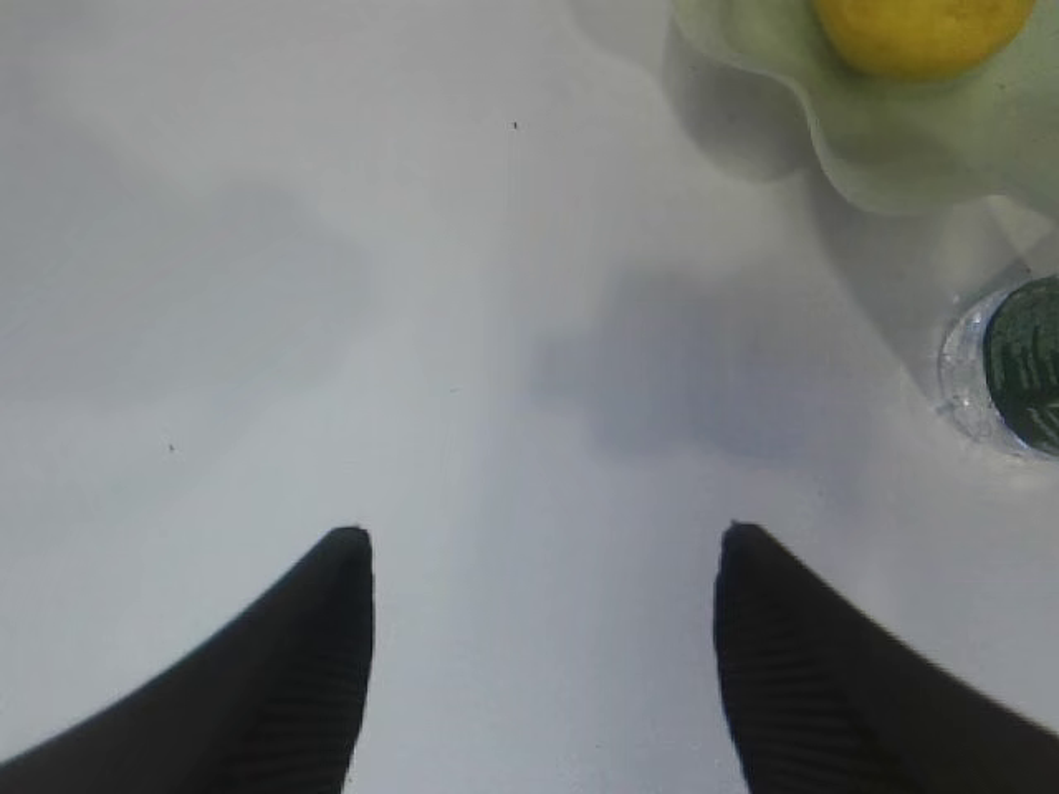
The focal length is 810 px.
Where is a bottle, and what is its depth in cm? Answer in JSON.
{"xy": [998, 368], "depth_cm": 23.9}
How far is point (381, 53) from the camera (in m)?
0.27
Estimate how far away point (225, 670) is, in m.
0.08
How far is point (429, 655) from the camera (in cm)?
24.7
